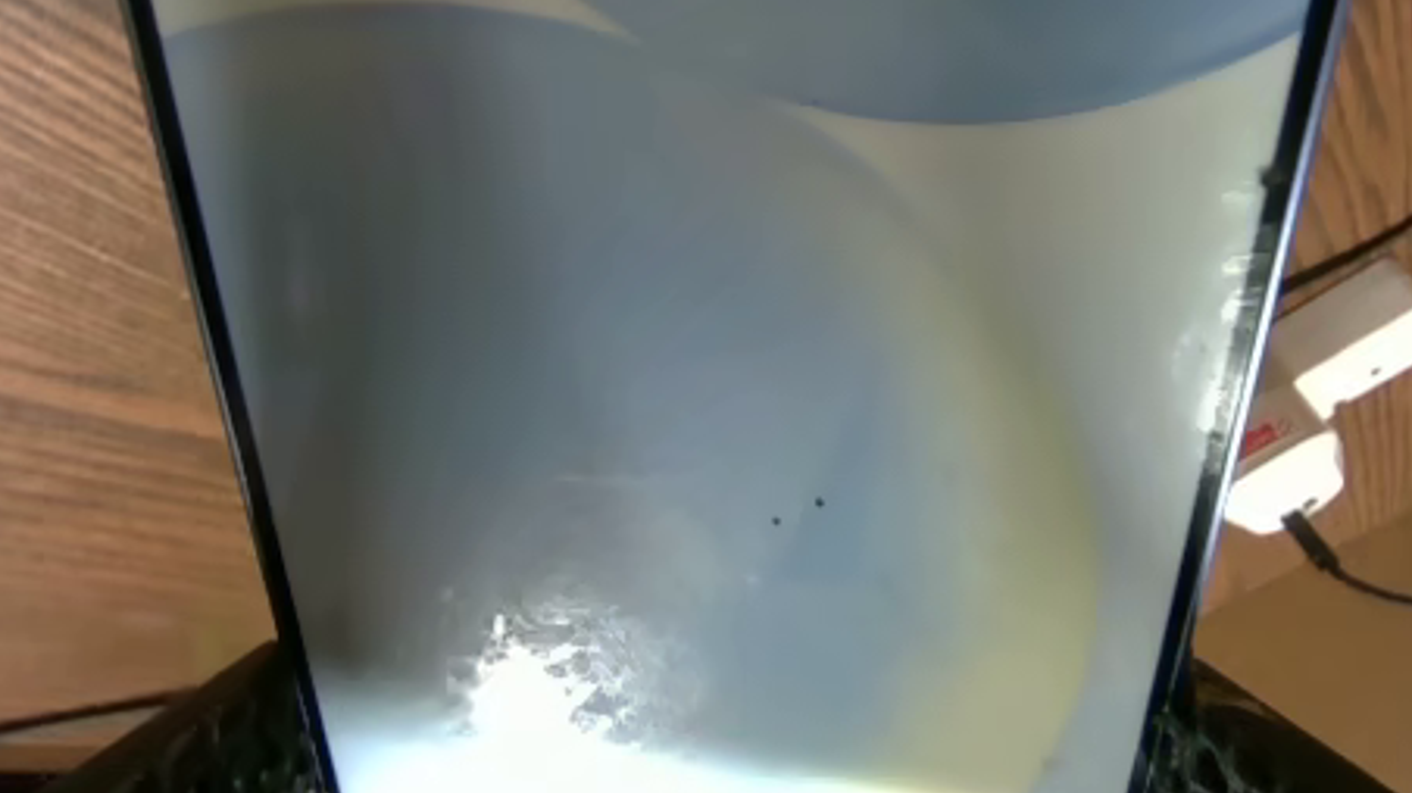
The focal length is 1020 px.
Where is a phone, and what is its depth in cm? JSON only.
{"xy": [735, 110], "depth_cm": 6.6}
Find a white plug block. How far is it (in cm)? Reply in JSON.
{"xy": [1366, 329], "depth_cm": 37.0}
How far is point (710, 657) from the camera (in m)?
0.083
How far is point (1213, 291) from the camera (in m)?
0.070
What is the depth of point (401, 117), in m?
0.066
